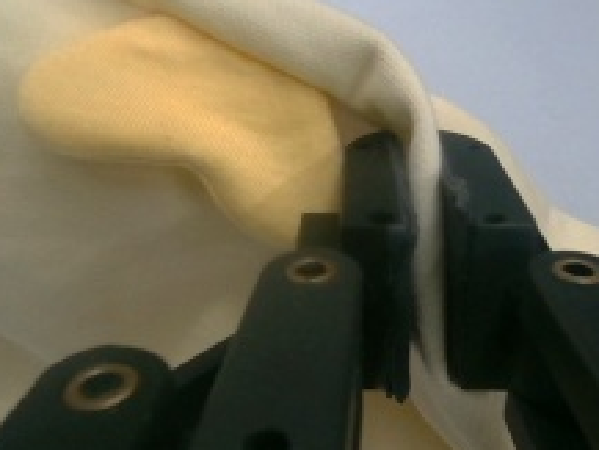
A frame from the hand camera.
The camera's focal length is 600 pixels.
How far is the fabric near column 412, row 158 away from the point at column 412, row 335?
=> Estimated: 3.2 cm.
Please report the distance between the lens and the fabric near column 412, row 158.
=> I'd estimate 10.7 cm.
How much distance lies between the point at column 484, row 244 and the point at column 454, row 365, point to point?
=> That's roughly 2.1 cm.
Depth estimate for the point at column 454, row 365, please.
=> Somewhere near 9.2 cm.
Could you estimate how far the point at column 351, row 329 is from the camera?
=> Roughly 6.9 cm.
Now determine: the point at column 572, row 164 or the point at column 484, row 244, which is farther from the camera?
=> Looks like the point at column 572, row 164.
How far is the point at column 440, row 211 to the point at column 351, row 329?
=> They're about 4.0 cm apart.
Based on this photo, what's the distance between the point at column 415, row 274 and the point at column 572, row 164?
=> Roughly 21.1 cm.
